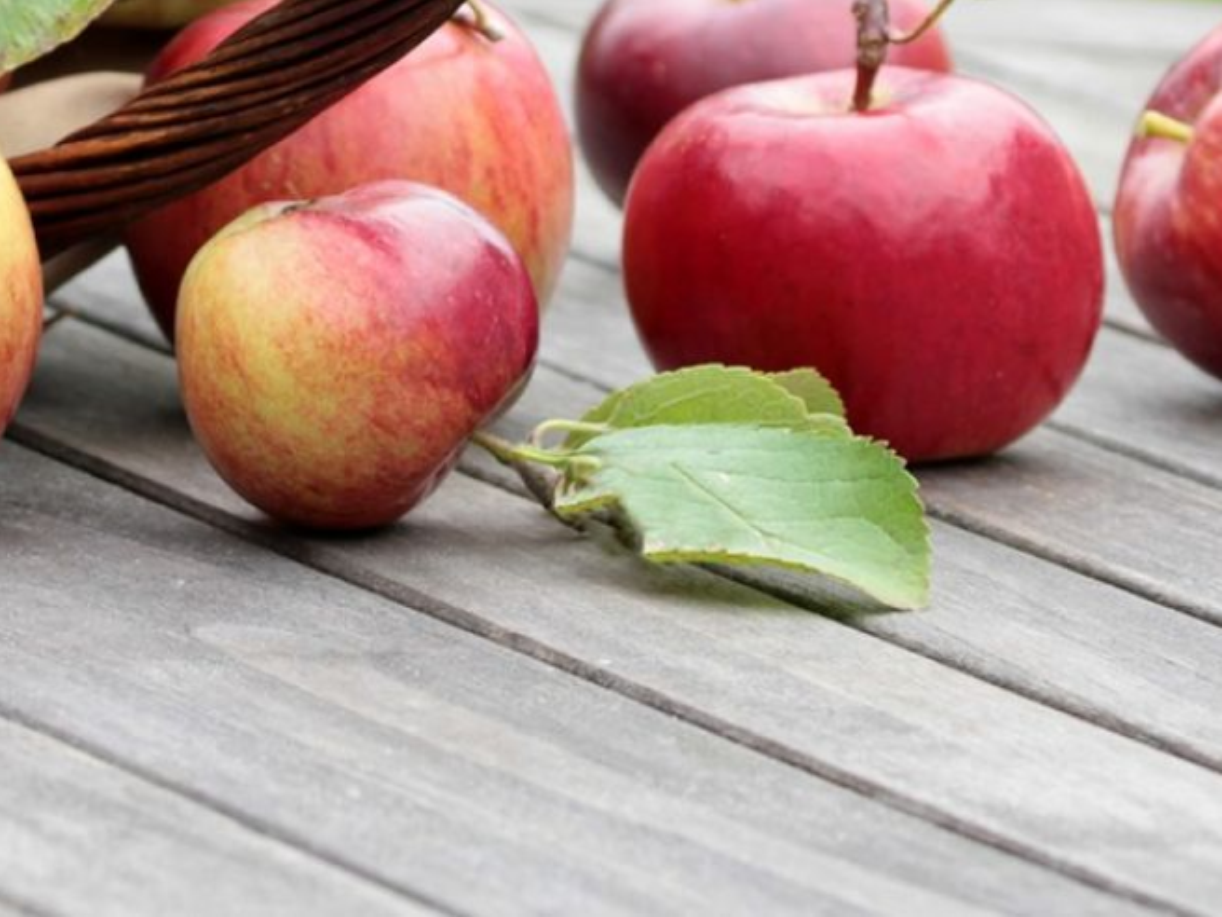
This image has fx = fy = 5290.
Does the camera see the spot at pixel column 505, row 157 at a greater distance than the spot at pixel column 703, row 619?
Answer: yes
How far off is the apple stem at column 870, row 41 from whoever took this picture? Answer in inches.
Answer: 32.8
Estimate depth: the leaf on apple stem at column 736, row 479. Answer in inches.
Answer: 30.0
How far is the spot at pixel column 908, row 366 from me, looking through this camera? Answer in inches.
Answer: 32.3
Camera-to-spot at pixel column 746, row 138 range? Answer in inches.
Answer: 32.7
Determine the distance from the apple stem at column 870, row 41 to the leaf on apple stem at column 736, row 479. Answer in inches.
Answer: 3.8
